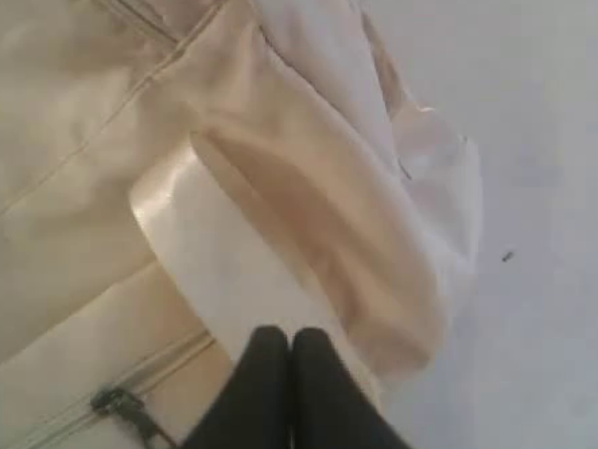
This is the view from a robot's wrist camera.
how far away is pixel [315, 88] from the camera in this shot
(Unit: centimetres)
23.6 centimetres

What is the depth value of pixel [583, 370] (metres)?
0.312 metres

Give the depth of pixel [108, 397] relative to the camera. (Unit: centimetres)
27.2 centimetres

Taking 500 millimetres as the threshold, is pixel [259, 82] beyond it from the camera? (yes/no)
no

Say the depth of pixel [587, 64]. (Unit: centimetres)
38.1 centimetres

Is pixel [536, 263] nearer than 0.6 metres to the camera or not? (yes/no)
yes

